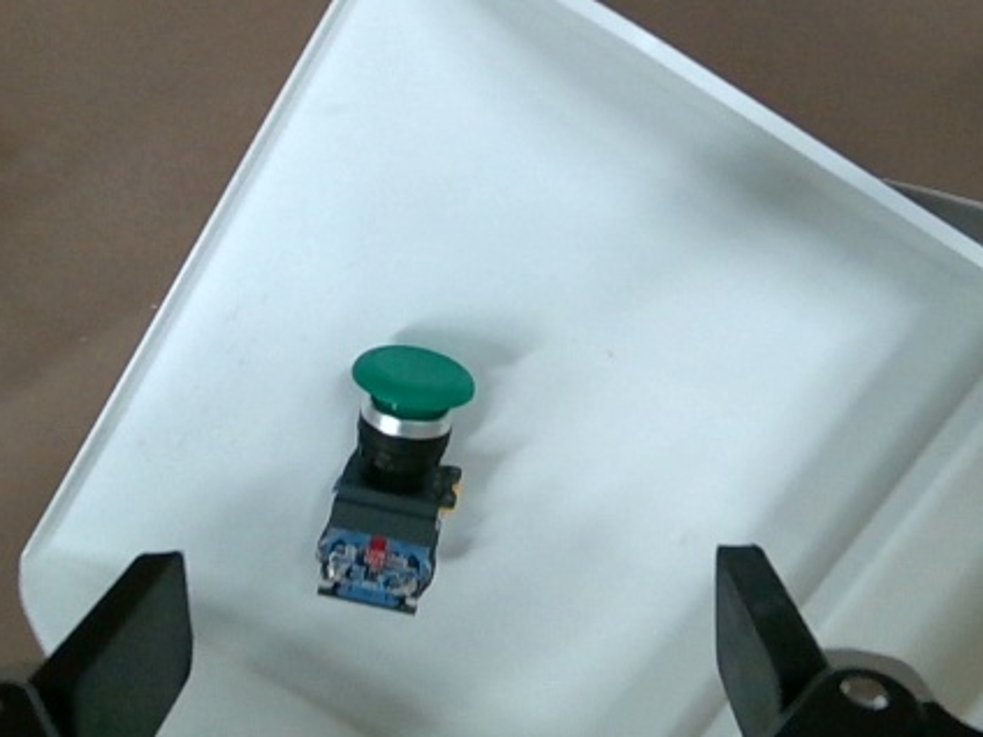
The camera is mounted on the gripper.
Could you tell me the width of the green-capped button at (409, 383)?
Just about 4 centimetres.
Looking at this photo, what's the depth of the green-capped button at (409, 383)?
Maybe 28 centimetres.
